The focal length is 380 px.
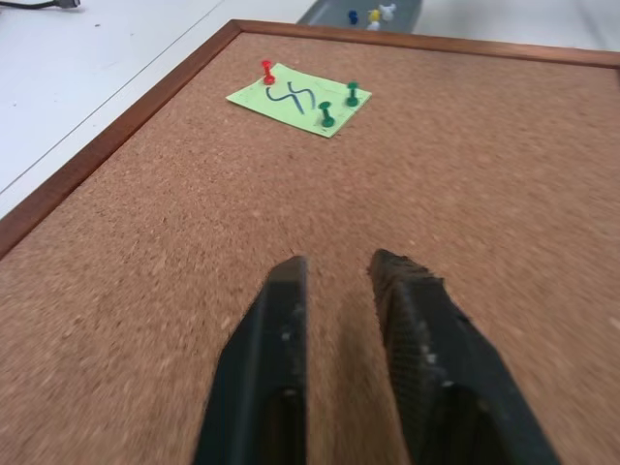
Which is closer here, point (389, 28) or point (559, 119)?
point (559, 119)

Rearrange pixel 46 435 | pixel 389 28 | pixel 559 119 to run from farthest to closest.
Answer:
pixel 389 28 → pixel 559 119 → pixel 46 435

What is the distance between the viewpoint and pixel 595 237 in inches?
5.77

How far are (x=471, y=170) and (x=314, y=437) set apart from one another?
134 millimetres

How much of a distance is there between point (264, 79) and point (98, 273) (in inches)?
6.04

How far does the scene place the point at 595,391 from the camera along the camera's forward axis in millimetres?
112

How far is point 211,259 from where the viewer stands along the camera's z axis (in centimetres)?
15.4

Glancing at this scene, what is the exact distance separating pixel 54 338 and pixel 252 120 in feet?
0.470

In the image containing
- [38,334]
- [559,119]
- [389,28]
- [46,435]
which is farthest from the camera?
[389,28]

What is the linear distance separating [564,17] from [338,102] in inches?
8.69

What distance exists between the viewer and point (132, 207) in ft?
0.580

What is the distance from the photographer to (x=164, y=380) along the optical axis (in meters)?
0.124

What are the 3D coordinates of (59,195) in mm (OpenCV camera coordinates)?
(-122, -19, 184)

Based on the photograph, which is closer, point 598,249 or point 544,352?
point 544,352

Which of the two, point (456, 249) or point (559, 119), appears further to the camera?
point (559, 119)

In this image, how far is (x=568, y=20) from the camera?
29.0 cm

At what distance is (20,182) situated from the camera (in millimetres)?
217

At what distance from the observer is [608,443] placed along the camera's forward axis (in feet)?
0.339

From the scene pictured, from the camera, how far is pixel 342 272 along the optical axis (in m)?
0.145

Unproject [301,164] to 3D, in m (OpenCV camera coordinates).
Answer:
(-0.003, -0.035, 0.187)

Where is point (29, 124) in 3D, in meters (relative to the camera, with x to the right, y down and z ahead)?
(-0.191, -0.076, 0.257)

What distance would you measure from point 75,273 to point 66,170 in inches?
2.79

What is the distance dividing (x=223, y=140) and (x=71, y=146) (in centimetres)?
10.8
